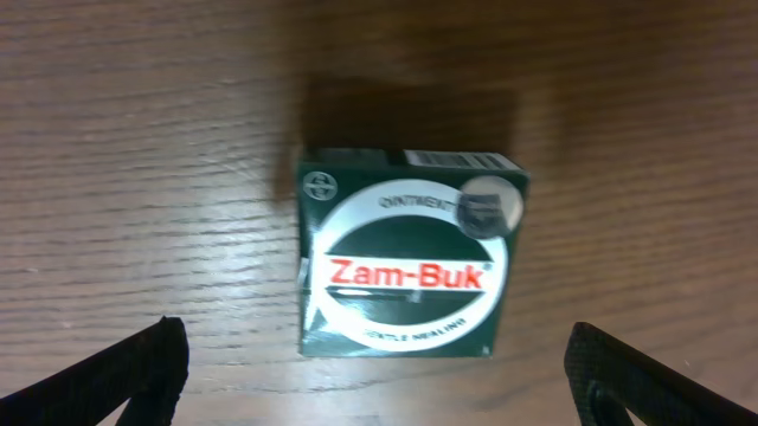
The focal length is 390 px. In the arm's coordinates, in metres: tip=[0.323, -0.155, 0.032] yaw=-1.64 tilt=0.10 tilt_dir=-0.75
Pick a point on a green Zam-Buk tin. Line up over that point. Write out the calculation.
Green Zam-Buk tin: pixel (411, 213)
Spot straight below the gripper: (371, 311)
Offset right in the image ≈ 0.010 m
Offset up in the image ≈ 0.030 m
Image right, in the arm's axes = (cos(yaw), sin(yaw)) = (cos(-1.64), sin(-1.64)) = (-0.069, -0.998)
Image up, in the arm's axes = (-sin(yaw), cos(yaw)) = (0.998, -0.069)
Move = offset right × image right + offset up × image up = 0.010 × (-0.069, -0.998) + 0.030 × (0.998, -0.069) = (0.029, -0.012) m
New position = tip + move = (0.323, -0.155) + (0.029, -0.012) = (0.352, -0.167) m
Length of the move = √(0.029² + (-0.012)²) = 0.031 m
Already lined up (within 0.02 m)? 0.031 ≥ 0.02, so no
